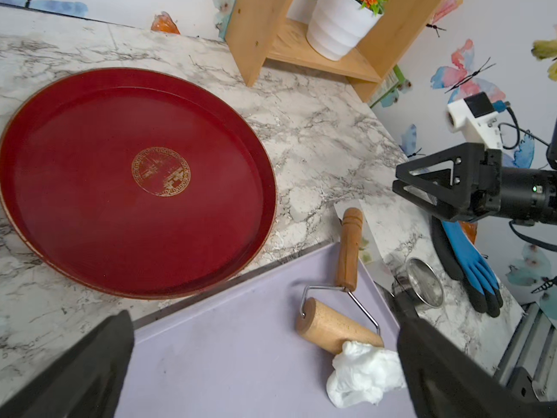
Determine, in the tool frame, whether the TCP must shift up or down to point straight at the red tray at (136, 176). Down.
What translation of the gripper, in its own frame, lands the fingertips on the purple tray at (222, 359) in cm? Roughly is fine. Left 4 cm; down 19 cm; forward 11 cm.
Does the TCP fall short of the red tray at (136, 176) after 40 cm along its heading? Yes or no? No.
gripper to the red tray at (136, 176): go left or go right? Left.
